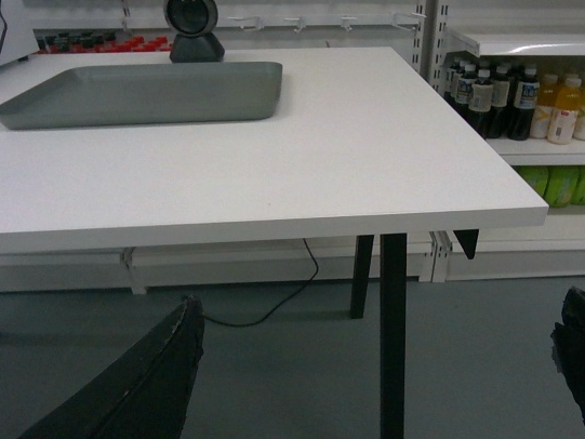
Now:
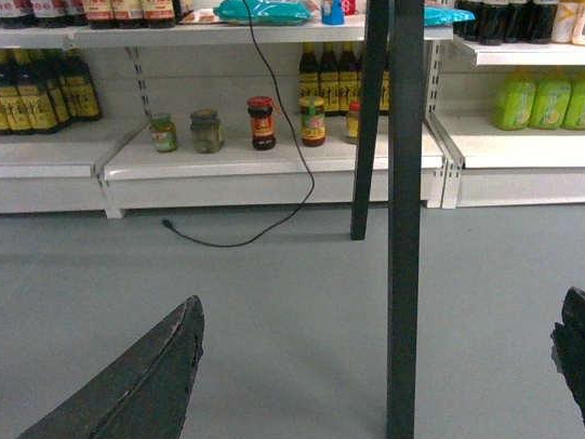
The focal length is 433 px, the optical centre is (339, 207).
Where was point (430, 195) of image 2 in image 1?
[422, 271]
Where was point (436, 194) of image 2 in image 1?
[426, 270]
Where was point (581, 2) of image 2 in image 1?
[554, 107]
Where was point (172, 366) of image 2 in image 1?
on the gripper
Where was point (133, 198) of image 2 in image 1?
[155, 276]
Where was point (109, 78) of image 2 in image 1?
hidden
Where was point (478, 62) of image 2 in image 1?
hidden
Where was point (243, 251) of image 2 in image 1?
[256, 331]
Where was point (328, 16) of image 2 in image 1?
hidden
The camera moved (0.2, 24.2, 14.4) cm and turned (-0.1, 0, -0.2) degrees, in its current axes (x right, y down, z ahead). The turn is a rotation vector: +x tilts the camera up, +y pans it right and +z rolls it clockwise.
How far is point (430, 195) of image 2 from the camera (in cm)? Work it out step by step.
In image 1: (422, 271)
Lens distortion: small
With the camera's turn undone = (422, 271) rotated by (0.1, 0, 0.2) degrees = (422, 271)
Shift in y = 271 - 195 = 76 px
Pixels from centre = 271 - 207 = 64 px
Depth = (focal length × move down - pixels from centre × move ahead) / shift = (433 × 24.2 - 64 × 14.4) / 76 = (10478.6 - 921.6) / 76 = 9557 / 76 = 125.8 cm
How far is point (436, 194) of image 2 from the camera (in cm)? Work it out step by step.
In image 1: (426, 270)
Lens distortion: small
With the camera's turn undone = (426, 270) rotated by (0.1, 0, 0.2) degrees = (426, 270)
Shift in y = 270 - 194 = 76 px
Pixels from centre = 270 - 207 = 63 px
Depth = (focal length × move down - pixels from centre × move ahead) / shift = (433 × 24.2 - 63 × 14.4) / 76 = (10478.6 - 907.2) / 76 = 9571.4 / 76 = 125.9 cm
